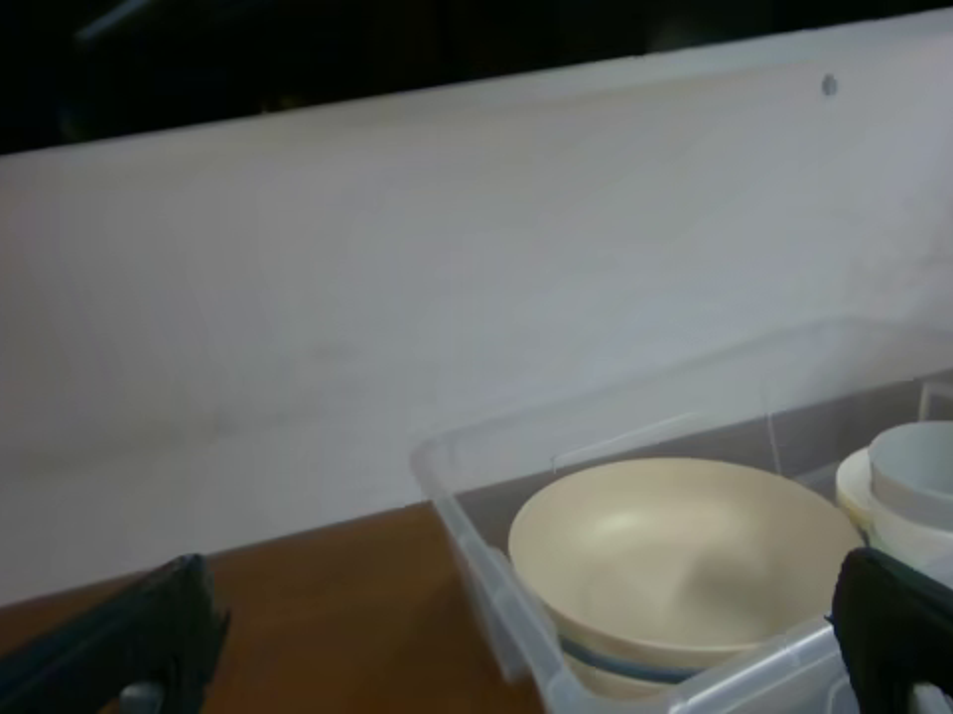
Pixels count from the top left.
The lateral correction needed for the beige bowl @ (680,552) is to the right.
Along where the gripper points, the separation between its tips and the beige bowl @ (680,552) is 27 centimeters.
